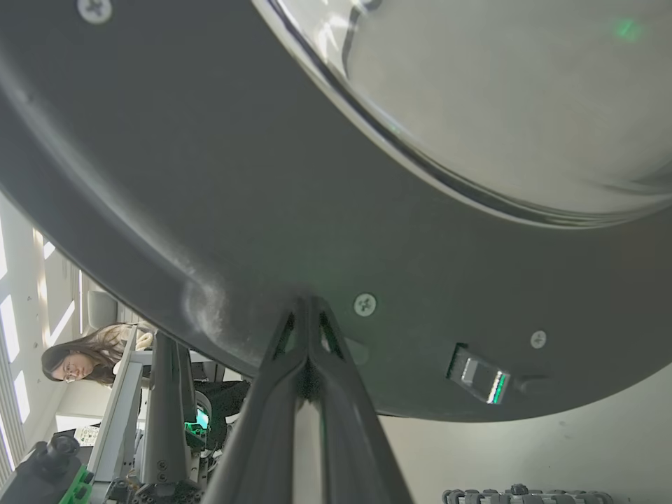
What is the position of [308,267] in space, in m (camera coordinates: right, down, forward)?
(-0.010, 0.006, 0.121)

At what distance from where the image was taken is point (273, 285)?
11.8cm

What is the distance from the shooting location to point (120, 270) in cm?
10.1

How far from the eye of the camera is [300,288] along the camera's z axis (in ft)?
0.394

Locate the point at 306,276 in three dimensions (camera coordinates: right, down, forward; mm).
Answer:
(-10, 9, 121)

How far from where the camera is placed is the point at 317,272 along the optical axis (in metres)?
0.122

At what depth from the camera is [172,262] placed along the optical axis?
0.108 meters

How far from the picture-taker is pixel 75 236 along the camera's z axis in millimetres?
98

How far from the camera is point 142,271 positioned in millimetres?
104

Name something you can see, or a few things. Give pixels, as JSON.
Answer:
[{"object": "door", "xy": [185, 183]}, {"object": "person", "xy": [87, 358]}]

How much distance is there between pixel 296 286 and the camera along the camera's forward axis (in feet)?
0.393
